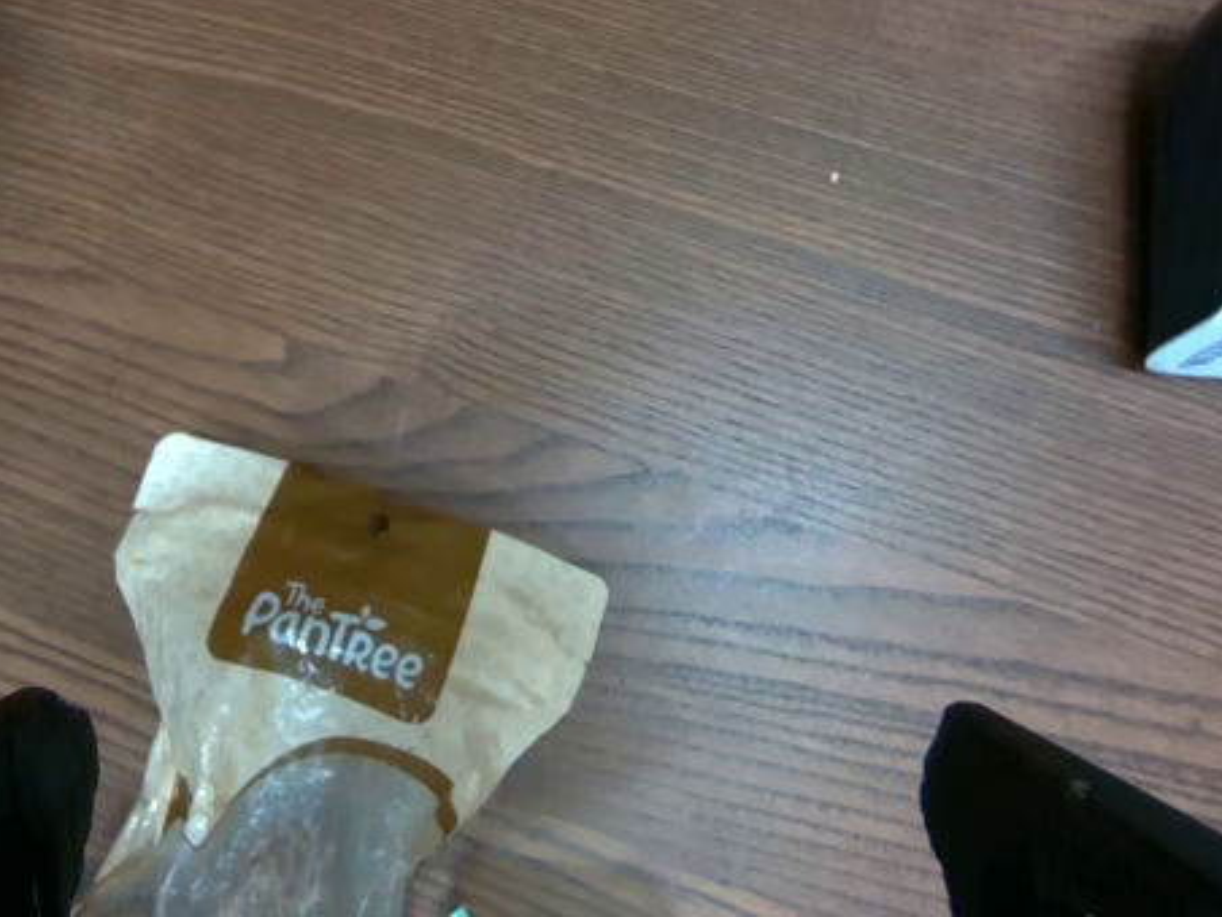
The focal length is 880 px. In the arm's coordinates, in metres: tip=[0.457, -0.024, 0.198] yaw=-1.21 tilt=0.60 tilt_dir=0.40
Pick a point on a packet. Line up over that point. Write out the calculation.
Packet: pixel (369, 634)
Where the gripper would land: (512, 625)
Error right in the picture ≈ -0.041 m
Error up in the picture ≈ -0.002 m
Picture right, in the arm's axes = (cos(yaw), sin(yaw)) = (cos(-1.21), sin(-1.21)) = (0.353, -0.936)
Picture up, in the arm's axes = (-sin(yaw), cos(yaw)) = (0.936, 0.353)
Move = error right · picture right + error up · picture up = -0.041 · (0.353, -0.936) + (-0.002) · (0.936, 0.353) = (-0.016, 0.038) m
Goal = tip + move = (0.457, -0.024) + (-0.016, 0.038) = (0.441, 0.014) m
Distance to move = √((-0.016)² + 0.038²) = 0.041 m
Lined up to begin with (within 0.02 m)? 0.041 ≥ 0.02, so no
